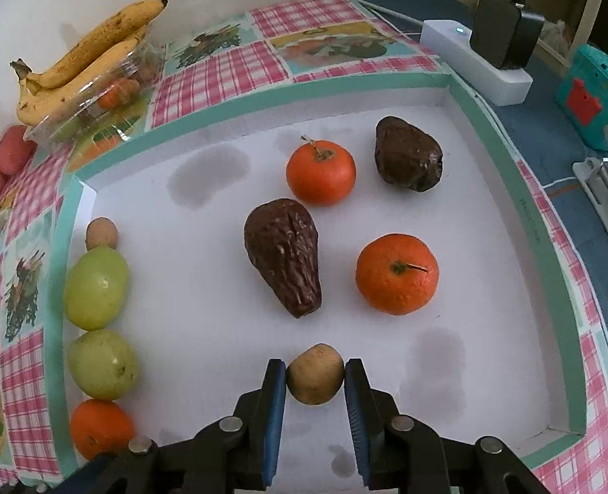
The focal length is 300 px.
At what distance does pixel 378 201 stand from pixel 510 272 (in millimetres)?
86

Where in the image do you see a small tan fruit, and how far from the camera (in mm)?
(315,374), 111 mm

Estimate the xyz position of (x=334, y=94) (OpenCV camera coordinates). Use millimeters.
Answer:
(19, -104, 183)

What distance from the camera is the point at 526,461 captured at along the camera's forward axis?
88 millimetres

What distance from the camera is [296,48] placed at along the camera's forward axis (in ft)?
0.820

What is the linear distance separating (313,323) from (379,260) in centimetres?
4.6

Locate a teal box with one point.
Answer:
(604, 96)

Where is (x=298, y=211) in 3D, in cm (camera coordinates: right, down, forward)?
(-0.2, -1.6, 13.7)

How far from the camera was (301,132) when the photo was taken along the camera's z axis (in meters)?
0.193

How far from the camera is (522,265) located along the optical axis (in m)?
0.137

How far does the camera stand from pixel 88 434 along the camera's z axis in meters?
0.103

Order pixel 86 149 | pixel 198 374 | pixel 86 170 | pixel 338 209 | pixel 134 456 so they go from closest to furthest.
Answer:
pixel 134 456 < pixel 198 374 < pixel 338 209 < pixel 86 170 < pixel 86 149

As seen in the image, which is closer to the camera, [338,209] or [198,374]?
[198,374]

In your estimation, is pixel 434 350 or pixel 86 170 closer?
pixel 434 350

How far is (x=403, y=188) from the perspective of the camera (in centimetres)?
16.5

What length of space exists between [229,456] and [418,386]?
96mm

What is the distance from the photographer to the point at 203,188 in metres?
0.187

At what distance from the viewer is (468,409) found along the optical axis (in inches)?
4.47

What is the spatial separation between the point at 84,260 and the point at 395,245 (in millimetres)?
169
